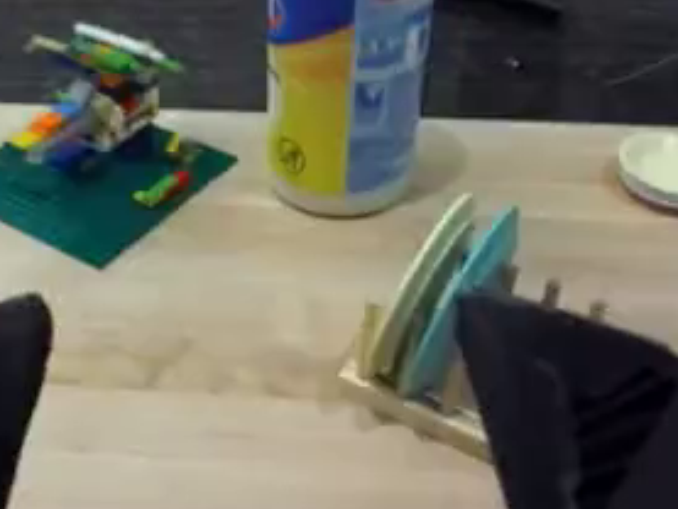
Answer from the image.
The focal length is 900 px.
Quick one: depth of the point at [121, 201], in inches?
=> 25.2 inches
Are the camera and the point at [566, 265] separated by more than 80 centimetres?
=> no
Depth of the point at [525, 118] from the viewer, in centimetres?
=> 248.1 centimetres
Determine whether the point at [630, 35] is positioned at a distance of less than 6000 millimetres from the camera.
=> yes
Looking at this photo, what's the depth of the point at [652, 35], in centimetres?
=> 289.8 centimetres
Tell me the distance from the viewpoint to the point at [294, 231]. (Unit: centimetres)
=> 63.4 centimetres
